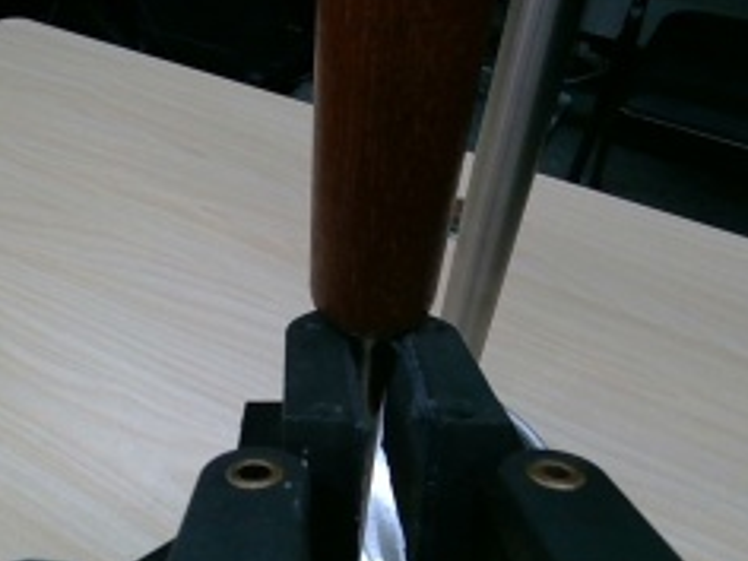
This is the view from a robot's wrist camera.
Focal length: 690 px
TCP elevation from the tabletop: 0.222 m
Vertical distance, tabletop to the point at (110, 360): 0.000 m
